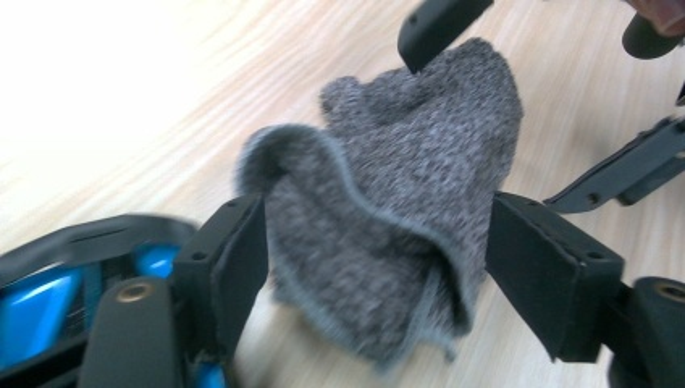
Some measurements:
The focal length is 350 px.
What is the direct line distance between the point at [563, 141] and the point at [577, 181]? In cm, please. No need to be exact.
14 cm
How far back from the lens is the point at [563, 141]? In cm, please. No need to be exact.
22 cm
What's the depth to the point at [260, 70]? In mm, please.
209 mm
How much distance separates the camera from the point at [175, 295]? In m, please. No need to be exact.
0.06 m
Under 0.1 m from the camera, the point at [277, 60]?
nope
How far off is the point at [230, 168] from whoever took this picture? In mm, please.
173 mm
